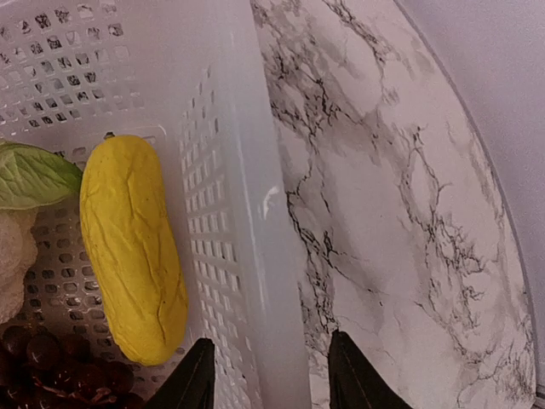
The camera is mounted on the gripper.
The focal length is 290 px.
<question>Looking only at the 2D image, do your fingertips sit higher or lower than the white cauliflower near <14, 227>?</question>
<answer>Lower.</answer>
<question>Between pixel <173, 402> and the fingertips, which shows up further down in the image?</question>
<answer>Pixel <173, 402>.</answer>
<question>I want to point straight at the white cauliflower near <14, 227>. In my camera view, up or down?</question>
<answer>Up.</answer>
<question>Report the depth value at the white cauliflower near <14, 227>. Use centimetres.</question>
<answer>10.6 centimeters.</answer>
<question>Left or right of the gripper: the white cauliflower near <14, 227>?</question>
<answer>Left.</answer>
